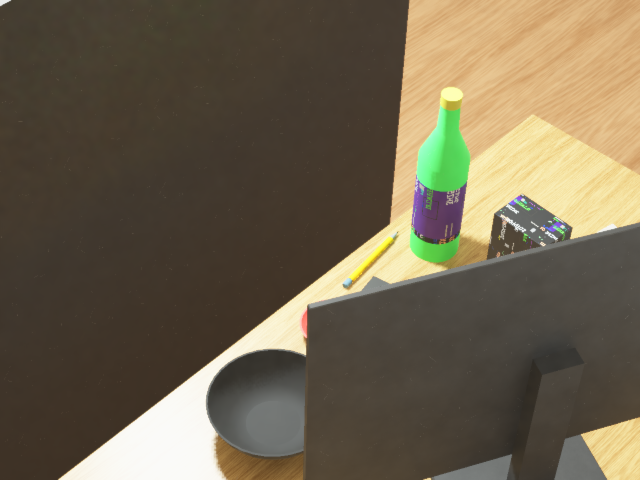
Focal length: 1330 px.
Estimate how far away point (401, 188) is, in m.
3.34
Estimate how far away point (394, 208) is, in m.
3.29
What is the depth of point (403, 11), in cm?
238.5
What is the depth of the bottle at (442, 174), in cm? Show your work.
Physical size ≈ 7.4 cm
Edges: (417, 171), (467, 178)
Size in pixels = √((467 - 417)² + (178 - 171)²) = 50 px
Depth = focal length × physical size / size in pixels = 1330 × 7.4 / 50 = 196.8 cm
